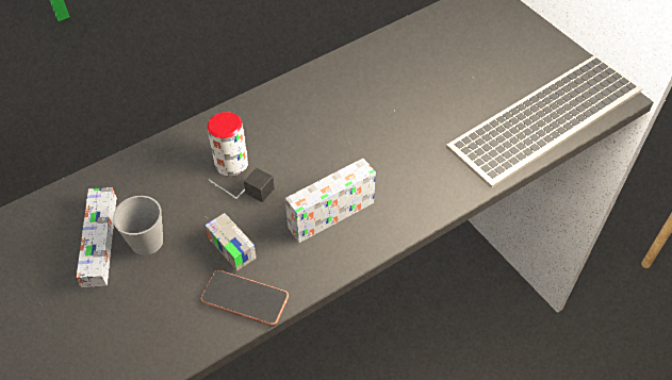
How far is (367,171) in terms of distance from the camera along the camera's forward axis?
1372 mm

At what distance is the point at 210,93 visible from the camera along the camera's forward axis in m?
2.91

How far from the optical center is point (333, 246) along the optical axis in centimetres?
138.7

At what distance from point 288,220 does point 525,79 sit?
0.64 meters

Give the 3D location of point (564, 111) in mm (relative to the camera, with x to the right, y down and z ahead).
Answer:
(472, -162, 1567)

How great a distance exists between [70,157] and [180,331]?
1634 millimetres

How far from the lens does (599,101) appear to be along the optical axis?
1587 millimetres

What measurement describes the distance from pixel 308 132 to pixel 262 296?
397 mm

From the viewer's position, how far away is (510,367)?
221.5 cm

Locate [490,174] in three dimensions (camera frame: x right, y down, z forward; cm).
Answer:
(29.9, -3.1, 146.7)

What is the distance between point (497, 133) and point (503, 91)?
0.14 metres

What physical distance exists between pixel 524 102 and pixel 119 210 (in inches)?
33.30

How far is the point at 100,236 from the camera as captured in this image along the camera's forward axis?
1.36 metres

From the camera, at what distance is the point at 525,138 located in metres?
1.52

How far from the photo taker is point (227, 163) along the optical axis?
1.45m

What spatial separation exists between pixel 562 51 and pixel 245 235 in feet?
2.80

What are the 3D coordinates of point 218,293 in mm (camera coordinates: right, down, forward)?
(-206, 182, 1318)

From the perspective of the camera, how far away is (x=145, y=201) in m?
1.36
